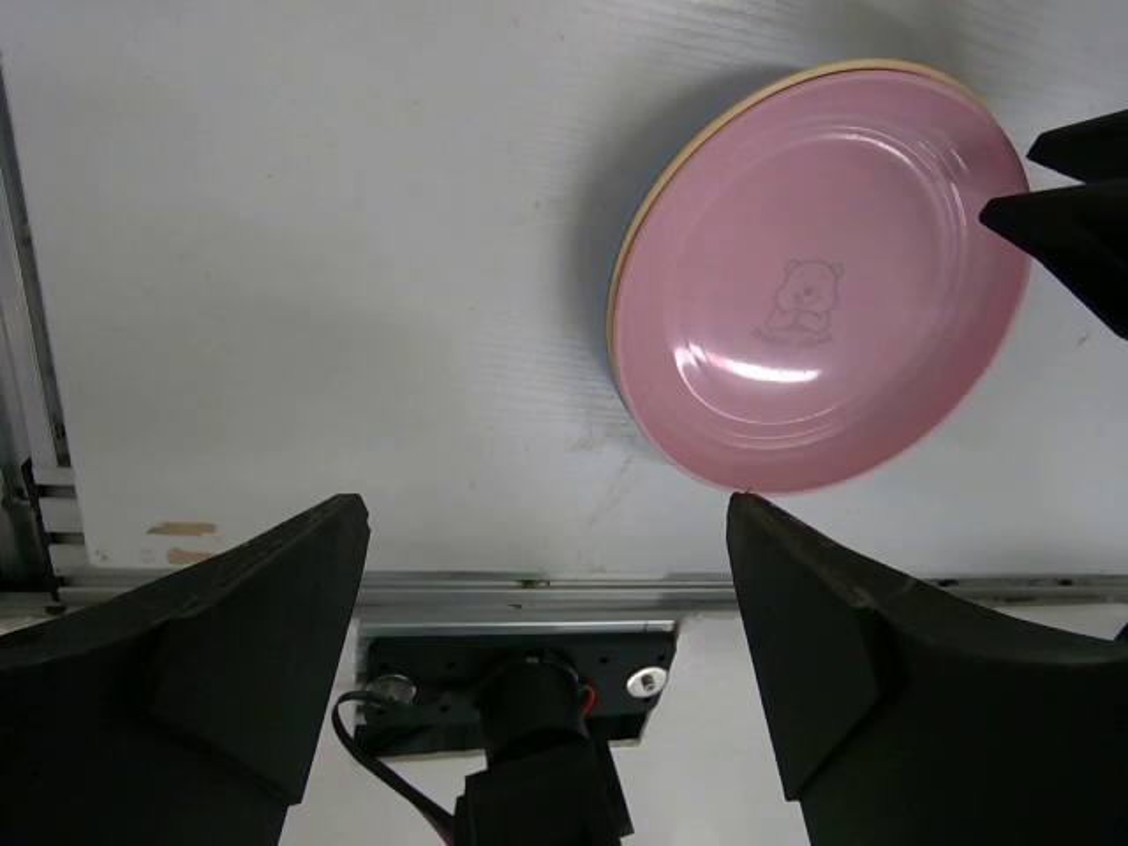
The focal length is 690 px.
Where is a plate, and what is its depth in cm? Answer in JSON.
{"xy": [816, 298], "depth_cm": 33.5}
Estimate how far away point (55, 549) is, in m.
0.347
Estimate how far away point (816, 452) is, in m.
0.370
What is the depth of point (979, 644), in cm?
6.8
